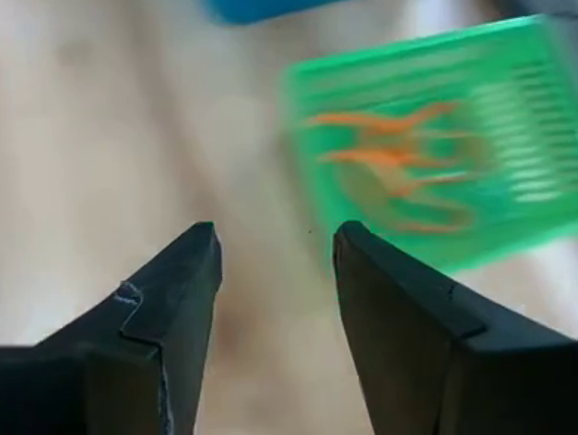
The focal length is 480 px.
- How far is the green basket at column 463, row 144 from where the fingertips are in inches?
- About 9 inches straight-line.
